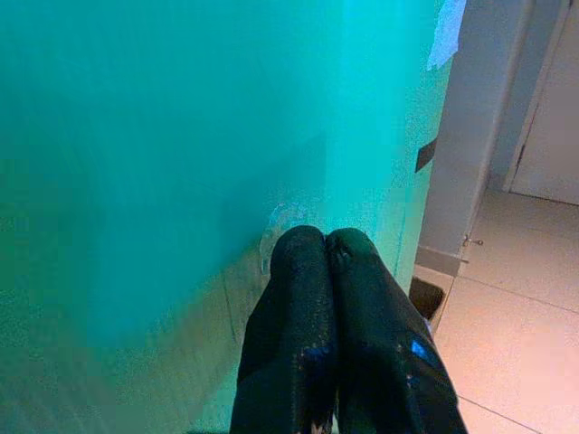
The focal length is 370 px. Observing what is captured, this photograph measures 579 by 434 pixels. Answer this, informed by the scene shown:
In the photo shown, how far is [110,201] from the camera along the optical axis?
0.067 m

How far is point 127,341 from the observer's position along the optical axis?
80 millimetres

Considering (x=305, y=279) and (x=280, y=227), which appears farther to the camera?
(x=280, y=227)

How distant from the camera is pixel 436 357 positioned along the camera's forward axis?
6.1 cm

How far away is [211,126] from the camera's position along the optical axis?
79mm

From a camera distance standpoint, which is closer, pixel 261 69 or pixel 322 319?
pixel 322 319

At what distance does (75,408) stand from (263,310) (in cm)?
4.4

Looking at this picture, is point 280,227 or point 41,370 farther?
point 280,227

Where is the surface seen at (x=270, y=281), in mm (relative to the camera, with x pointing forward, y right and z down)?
(80, -4, 14)

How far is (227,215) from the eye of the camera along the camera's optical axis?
0.093 metres

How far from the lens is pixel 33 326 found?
0.065 metres

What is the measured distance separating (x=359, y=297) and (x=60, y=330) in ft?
0.184

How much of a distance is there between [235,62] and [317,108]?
0.134ft

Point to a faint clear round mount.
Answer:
[285,221]

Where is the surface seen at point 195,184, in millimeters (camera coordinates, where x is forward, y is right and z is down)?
(80, -21, -7)

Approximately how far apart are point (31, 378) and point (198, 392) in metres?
0.047

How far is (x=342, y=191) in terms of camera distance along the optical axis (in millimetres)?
154

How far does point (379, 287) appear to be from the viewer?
0.224 feet
